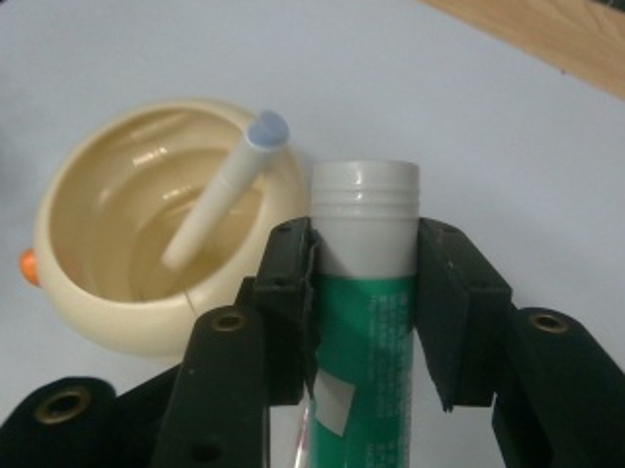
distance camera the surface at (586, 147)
Measured from the camera, the surface at (586, 147) is 24.7cm away.
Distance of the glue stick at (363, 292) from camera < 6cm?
no
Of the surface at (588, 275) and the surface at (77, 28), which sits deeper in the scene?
Of the surface at (588, 275) and the surface at (77, 28), the one sitting further away is the surface at (77, 28).
